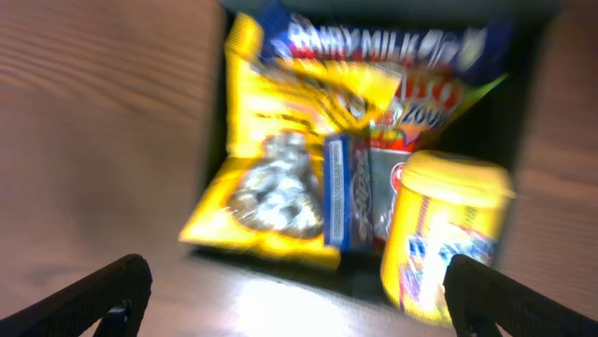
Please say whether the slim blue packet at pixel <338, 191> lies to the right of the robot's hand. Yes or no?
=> yes
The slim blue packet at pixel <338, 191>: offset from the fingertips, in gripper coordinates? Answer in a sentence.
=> Using the gripper's own axes, the move from the fingertips to the slim blue packet at pixel <338, 191> is 2.8cm to the right, 2.8cm down and 10.7cm forward.
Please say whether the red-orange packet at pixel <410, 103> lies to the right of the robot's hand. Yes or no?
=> yes
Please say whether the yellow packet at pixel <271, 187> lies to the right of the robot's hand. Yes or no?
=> no
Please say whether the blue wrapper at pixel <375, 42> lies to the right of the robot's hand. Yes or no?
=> yes
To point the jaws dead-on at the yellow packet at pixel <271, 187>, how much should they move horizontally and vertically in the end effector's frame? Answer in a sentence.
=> To line the gripper up with the yellow packet at pixel <271, 187> in its own frame, it should move 1.7cm to the left and 2.7cm down.
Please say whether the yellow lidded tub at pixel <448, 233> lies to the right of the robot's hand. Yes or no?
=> yes
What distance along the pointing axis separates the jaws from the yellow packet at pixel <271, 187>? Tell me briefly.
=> Approximately 10.9cm.
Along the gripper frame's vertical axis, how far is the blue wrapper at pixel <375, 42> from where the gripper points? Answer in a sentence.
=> The up/down move of the end effector in its own frame that lines it up with the blue wrapper at pixel <375, 42> is 6.4cm up.
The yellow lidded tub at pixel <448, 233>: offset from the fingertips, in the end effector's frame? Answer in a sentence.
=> The gripper should go 8.4cm to the right, 3.1cm down and 6.5cm forward.
